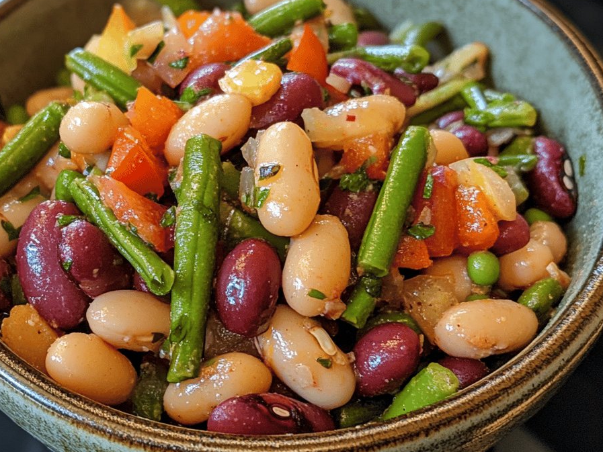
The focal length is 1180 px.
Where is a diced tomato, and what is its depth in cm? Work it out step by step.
Pixel: (438, 210)
Opposite edges: (436, 166), (440, 256)
Apparent size = √((440 − 436)² + (256 − 166)²) = 90 px
Actual size ≈ 1.5 cm
Depth = focal length × actual size / apparent size = 1180 × 1.5 / 90 = 19.7 cm
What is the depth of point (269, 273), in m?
0.182
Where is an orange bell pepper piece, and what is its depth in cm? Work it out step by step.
Pixel: (136, 212)
Opposite edges: (97, 177), (172, 246)
Apparent size = √((172 − 97)² + (246 − 177)²) = 102 px
Actual size ≈ 1.6 cm
Depth = focal length × actual size / apparent size = 1180 × 1.6 / 102 = 18.5 cm
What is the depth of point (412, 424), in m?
0.162
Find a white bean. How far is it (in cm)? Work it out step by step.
Pixel: (288, 178)
Opposite edges: (284, 121), (290, 235)
Apparent size = √((290 − 284)² + (235 − 121)²) = 114 px
Actual size ≈ 1.8 cm
Depth = focal length × actual size / apparent size = 1180 × 1.8 / 114 = 18.6 cm
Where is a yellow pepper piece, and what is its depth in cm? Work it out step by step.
Pixel: (253, 80)
Opposite edges: (218, 82), (279, 79)
Apparent size = √((279 − 218)² + (82 − 79)²) = 61 px
Actual size ≈ 1.0 cm
Depth = focal length × actual size / apparent size = 1180 × 1.0 / 61 = 19.3 cm
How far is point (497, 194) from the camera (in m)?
0.194
